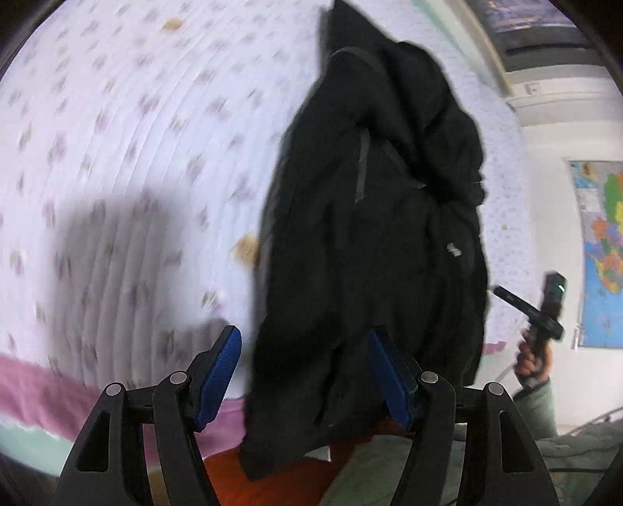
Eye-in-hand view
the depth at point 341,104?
Approximately 177 mm

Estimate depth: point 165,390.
Approximately 63 mm

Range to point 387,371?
Approximately 86 mm

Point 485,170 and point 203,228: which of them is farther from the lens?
Point 485,170

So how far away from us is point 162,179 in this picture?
Approximately 122 mm

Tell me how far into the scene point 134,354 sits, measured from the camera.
Approximately 110 mm

